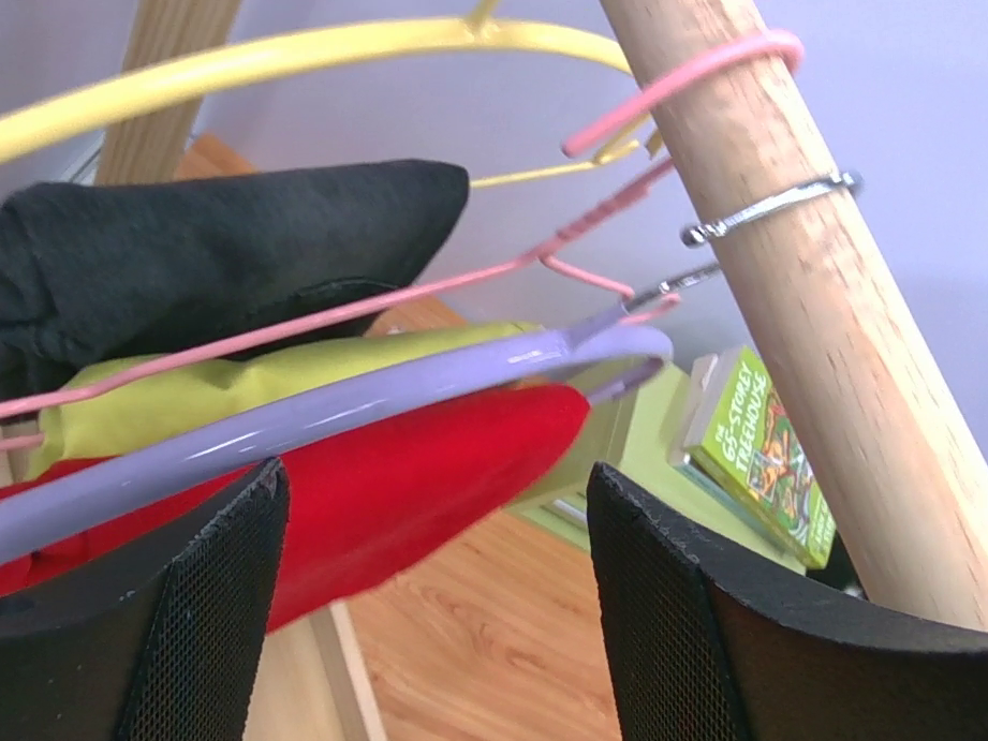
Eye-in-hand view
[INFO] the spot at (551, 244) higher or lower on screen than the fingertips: higher
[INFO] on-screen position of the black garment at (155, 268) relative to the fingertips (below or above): above
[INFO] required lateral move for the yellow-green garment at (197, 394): left
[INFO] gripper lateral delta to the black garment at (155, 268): 0.11 m to the left
